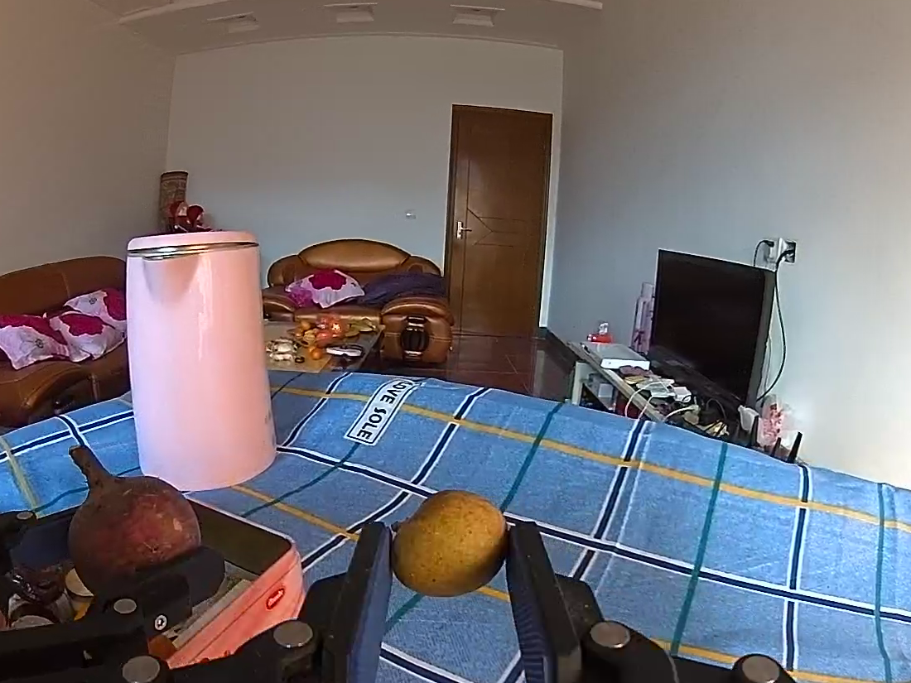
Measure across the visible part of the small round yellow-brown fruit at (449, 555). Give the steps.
Physical size: about 2.5 cm
Edge pixels: (449, 490), (449, 596)
Size in the image = 596 - 490 = 106 px
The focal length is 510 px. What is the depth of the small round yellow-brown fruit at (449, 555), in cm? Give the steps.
Distance from the camera = focal length * physical size / size in the image = 510 * 2.5 / 106 = 12.0 cm
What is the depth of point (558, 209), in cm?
418.6
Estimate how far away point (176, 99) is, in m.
3.584
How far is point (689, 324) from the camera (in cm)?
179.2
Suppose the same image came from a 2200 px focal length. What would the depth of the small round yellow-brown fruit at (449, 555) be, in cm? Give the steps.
Distance from the camera = focal length * physical size / size in the image = 2200 * 2.5 / 106 = 51.9 cm
